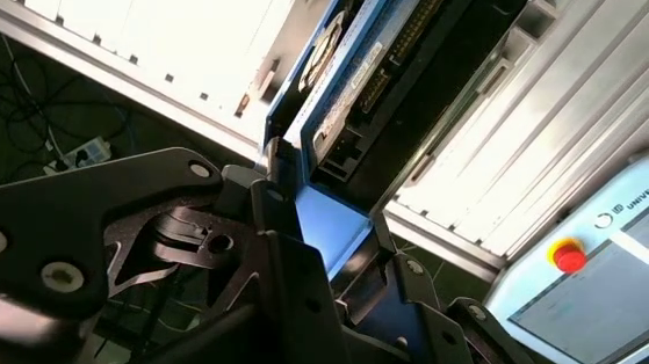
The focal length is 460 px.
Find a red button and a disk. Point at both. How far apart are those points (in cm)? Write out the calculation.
Red button: at (568, 255), depth ≈ 48.3 cm
Disk: at (394, 49), depth ≈ 12.4 cm
Offset across the image ≈ 29.1 cm
Depth offset = 48.3 - 12.4 = 35.9 cm
Straight-line distance = √(offset across the image² + depth offset²) = √(29.1² + 35.9²) = 46.2 cm
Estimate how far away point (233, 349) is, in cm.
7.7
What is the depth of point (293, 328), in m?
0.078
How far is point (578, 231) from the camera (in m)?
0.487
